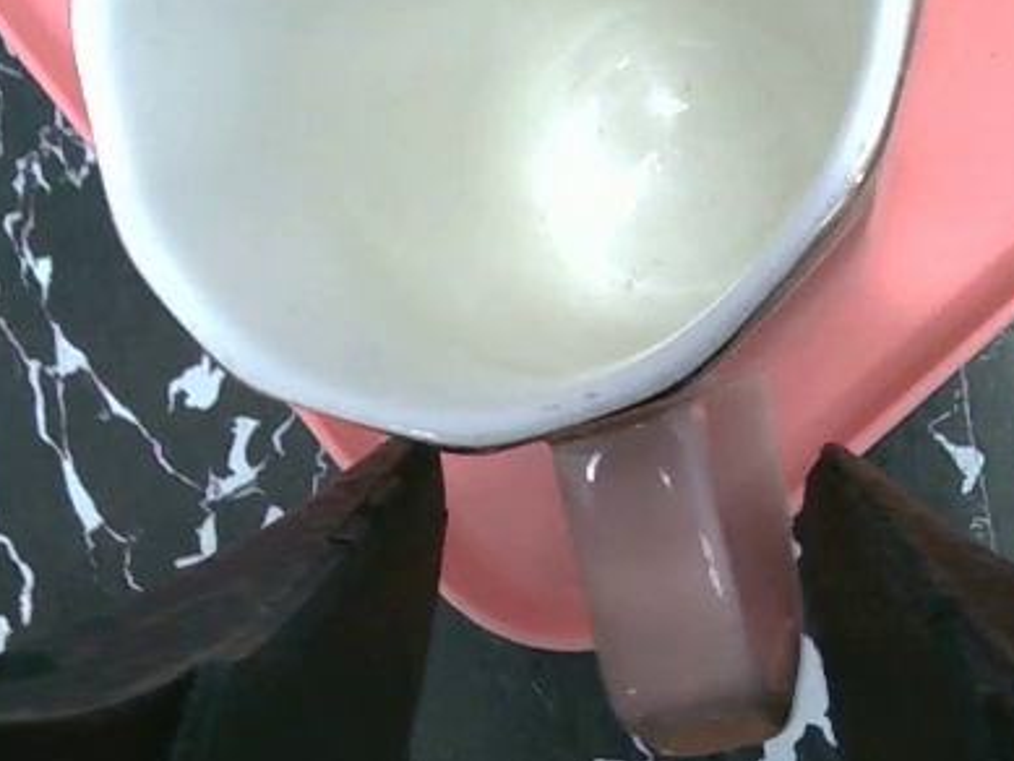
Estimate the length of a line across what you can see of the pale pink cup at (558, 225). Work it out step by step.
Real size ≈ 6.6 cm
Edge pixels: (118, 225), (848, 225)
Apparent size = 848 - 118 = 730 px
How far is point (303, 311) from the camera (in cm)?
11.1
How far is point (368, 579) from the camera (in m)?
0.111
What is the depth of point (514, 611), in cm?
20.9
